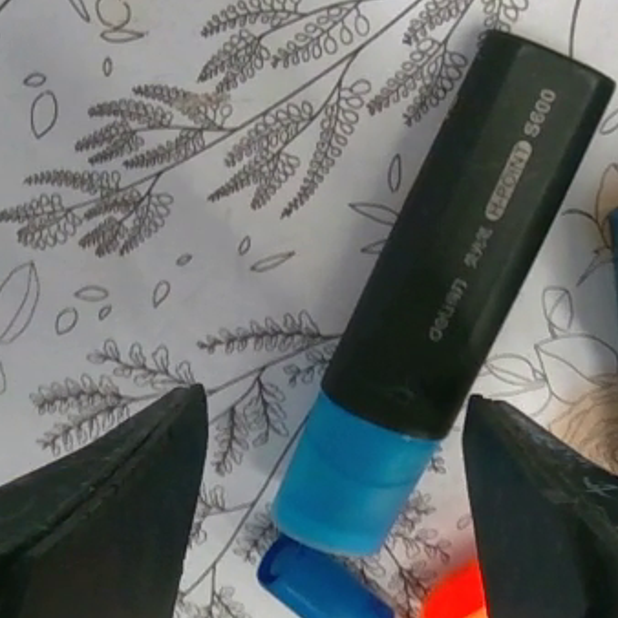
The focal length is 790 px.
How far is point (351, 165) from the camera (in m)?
0.148
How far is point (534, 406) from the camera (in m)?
0.166
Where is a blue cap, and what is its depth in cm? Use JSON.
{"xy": [355, 467], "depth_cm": 15.5}
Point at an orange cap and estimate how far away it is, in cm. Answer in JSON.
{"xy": [458, 602], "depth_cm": 17.7}
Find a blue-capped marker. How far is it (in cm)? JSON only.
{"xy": [500, 165], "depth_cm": 13.4}
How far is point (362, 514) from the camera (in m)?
0.159
